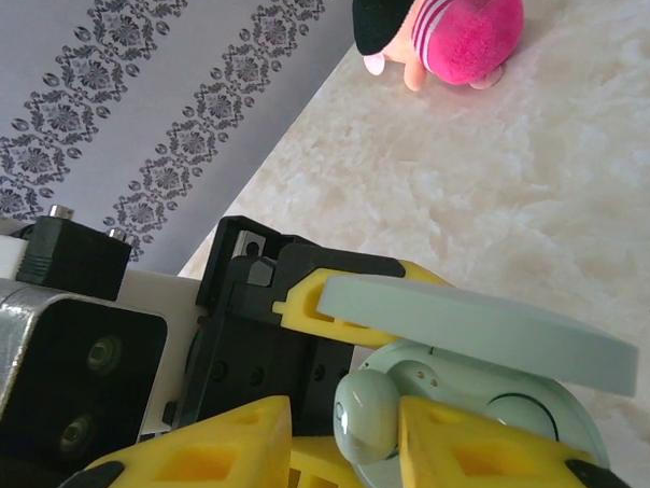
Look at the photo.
Prompt: If you cropped rows off the bottom of the photo one at a time, which of the white stemmed earbud at pixel (367, 395) or the soft pink-and-black plush toy would disappear first?
A) the white stemmed earbud B) the soft pink-and-black plush toy
Response: A

Prompt: Sorting by position in the frame with the lowest in the image listed first, which of the soft pink-and-black plush toy or the white stemmed earbud at pixel (367, 395) comes first?
A) the white stemmed earbud B) the soft pink-and-black plush toy
Response: A

Prompt: If an ultrasonic sensor beside the lens pinged both, which echo would return last: the soft pink-and-black plush toy or the white stemmed earbud at pixel (367, 395)?
A) the soft pink-and-black plush toy B) the white stemmed earbud
Response: A

Prompt: Sorting objects by depth in ascending order, with depth measured from the camera, which comes last, the soft pink-and-black plush toy or the white stemmed earbud at pixel (367, 395)?
A) the white stemmed earbud B) the soft pink-and-black plush toy
Response: B

Prompt: Looking at this photo directly, which side of the picture is the soft pink-and-black plush toy on, left or right?
A) right B) left
Response: A

